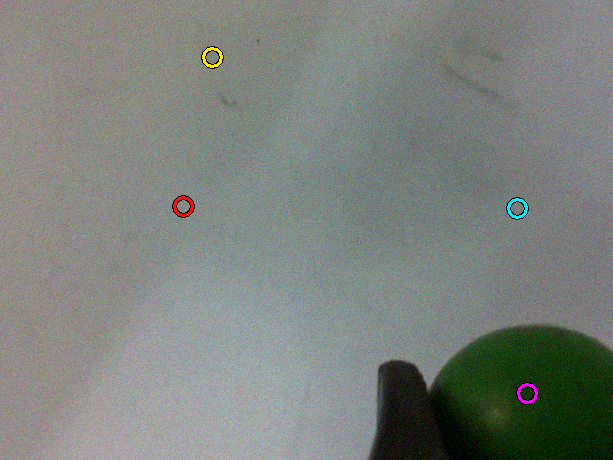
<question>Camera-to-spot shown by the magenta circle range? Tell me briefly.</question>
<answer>Looks like 9.7 cm.</answer>
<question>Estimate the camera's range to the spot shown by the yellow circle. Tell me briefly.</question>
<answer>20.7 cm or so.</answer>
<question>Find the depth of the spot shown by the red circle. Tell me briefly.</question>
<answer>Roughly 21.3 cm.</answer>
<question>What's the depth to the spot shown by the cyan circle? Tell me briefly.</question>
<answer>Roughly 21.7 cm.</answer>
